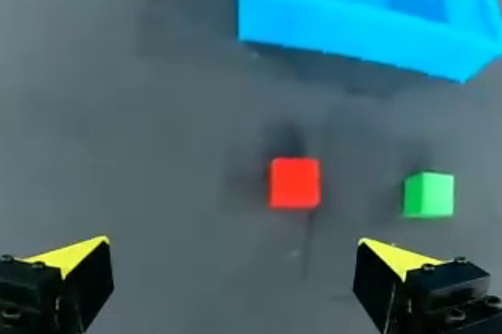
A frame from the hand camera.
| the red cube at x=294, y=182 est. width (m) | 0.034 |
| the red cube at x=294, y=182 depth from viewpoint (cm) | 21.4 |
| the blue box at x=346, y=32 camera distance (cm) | 24.3 |
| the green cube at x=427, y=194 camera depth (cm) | 21.0 |
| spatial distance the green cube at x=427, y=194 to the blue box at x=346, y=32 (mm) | 136 |
